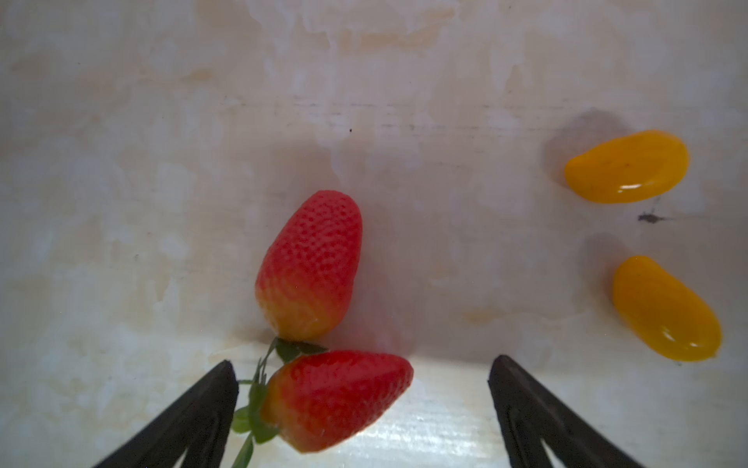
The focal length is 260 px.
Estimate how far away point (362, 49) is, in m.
0.135
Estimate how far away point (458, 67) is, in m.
0.130
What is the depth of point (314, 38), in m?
0.138
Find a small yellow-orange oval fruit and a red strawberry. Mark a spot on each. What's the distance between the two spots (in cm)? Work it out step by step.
Small yellow-orange oval fruit: pixel (629, 169), depth ≈ 10.3 cm
Red strawberry: pixel (310, 264), depth ≈ 10.3 cm
Offset in the image plane ≈ 13.1 cm
Depth offset = 10.3 - 10.3 = 0.0 cm
Distance = √(offset in the image plane² + depth offset²) = √(13.1² + 0.0²) = 13.1 cm
